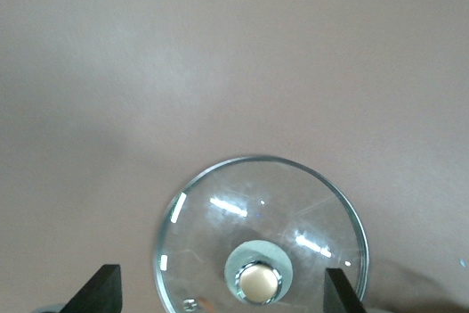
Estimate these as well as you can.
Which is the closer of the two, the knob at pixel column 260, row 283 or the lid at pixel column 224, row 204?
the knob
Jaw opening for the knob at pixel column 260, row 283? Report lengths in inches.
1.6 inches
